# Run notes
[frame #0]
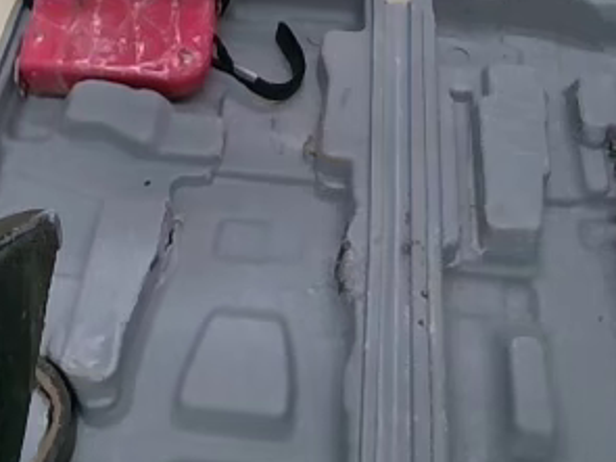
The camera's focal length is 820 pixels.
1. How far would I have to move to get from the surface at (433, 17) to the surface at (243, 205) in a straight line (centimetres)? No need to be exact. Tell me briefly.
Around 9 centimetres.
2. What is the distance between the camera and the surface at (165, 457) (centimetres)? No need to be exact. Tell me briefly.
About 20 centimetres.
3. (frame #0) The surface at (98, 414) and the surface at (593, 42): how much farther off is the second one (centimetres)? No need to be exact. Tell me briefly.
My estimate is 8 centimetres.
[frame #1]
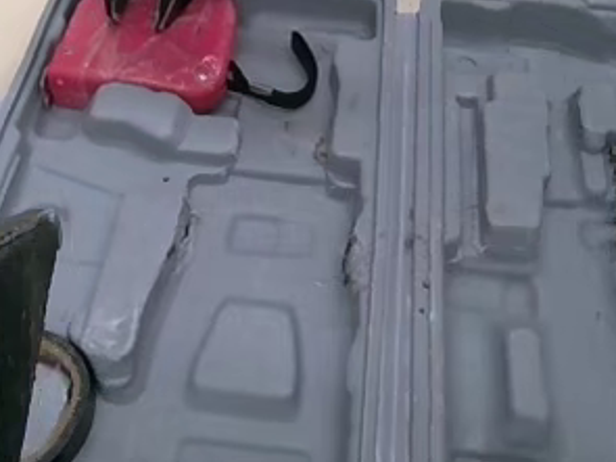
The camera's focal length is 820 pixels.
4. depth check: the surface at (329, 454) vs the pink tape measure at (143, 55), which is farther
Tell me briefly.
The farther one is the pink tape measure at (143, 55).
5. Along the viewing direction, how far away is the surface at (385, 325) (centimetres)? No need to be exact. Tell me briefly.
Roughly 22 centimetres.
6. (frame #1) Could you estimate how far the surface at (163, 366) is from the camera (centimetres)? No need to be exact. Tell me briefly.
22 centimetres from the camera.
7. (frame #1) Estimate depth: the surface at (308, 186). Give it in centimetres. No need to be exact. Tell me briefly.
Maybe 25 centimetres.
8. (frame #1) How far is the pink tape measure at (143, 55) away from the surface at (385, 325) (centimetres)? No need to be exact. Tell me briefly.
12 centimetres
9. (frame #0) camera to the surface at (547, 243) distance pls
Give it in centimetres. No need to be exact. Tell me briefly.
Estimated at 23 centimetres.
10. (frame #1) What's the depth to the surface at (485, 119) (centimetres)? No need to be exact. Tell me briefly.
The depth is 26 centimetres.
